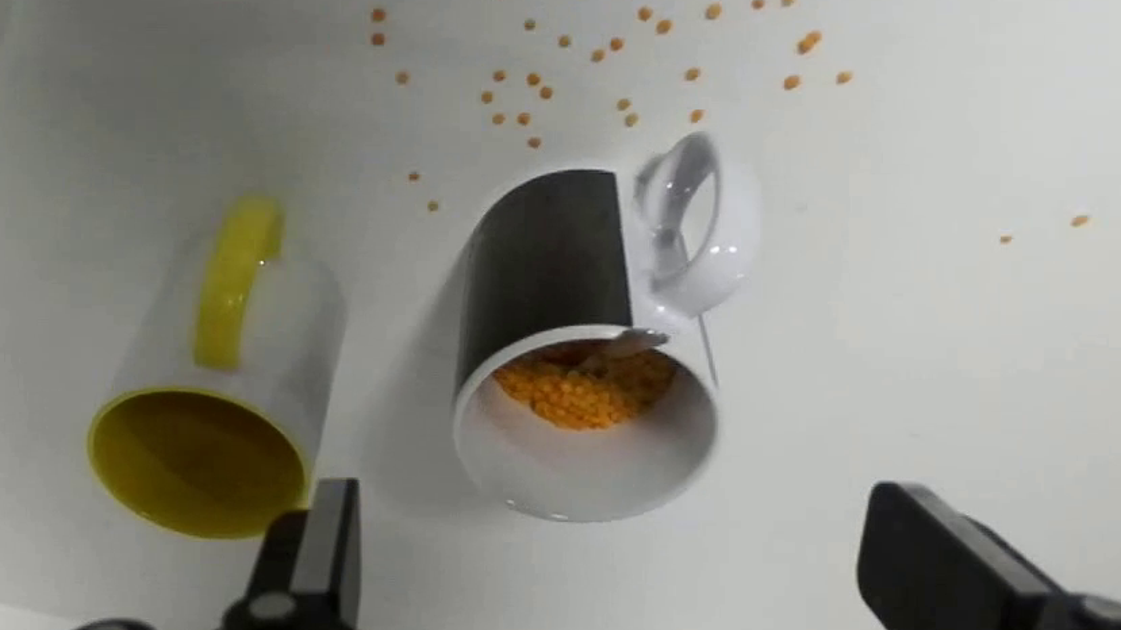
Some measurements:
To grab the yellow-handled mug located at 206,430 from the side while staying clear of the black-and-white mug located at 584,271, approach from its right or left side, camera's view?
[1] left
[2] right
1
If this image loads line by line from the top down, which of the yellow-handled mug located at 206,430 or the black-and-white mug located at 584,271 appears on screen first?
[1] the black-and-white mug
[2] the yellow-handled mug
1
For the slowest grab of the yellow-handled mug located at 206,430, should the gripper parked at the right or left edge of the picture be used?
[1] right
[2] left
1
